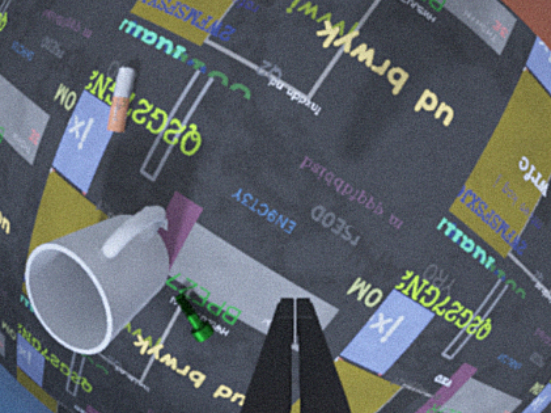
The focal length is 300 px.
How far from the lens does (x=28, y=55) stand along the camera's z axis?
0.704 feet

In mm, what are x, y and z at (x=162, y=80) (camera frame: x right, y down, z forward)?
(-88, -97, 212)

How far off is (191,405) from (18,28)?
0.448 metres

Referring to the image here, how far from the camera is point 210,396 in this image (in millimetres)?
256

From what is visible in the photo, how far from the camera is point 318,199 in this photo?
0.718 ft

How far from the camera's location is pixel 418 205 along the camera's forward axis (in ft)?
0.703

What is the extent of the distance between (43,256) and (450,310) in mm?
319

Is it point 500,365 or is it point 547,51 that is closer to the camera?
point 547,51

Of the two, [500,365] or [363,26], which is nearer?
[363,26]

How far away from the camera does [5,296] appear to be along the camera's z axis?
0.262m

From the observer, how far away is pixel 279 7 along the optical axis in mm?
198

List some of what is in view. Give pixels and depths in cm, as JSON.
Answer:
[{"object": "battery", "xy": [121, 100], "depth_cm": 20.4}, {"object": "mug", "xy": [117, 279], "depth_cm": 16.0}, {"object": "bolt", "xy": [199, 327], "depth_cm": 22.8}]

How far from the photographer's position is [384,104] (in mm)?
204

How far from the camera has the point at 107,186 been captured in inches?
9.00

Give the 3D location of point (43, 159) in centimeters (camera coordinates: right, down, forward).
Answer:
(-22.1, -4.5, 23.0)

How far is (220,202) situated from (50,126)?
184 mm

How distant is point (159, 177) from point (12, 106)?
0.204 metres
